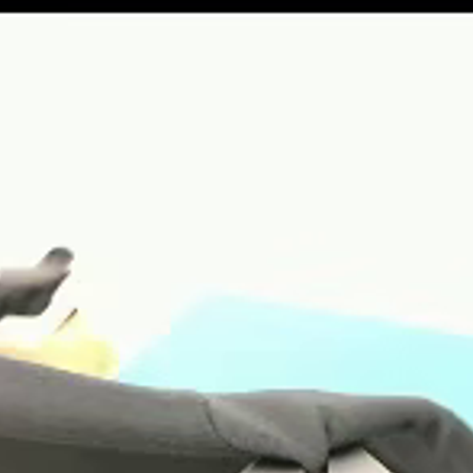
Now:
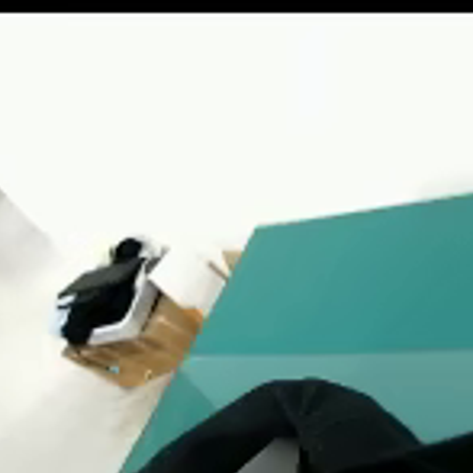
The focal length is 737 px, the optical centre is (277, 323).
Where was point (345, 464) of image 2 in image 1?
on the gripper
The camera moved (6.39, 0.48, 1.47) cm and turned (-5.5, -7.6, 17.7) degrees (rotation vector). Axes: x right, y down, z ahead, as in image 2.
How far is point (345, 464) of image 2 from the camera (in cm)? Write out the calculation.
Same point in image 1: it moves with the camera, so can't triangulate
Estimated depth: about 16.2 cm
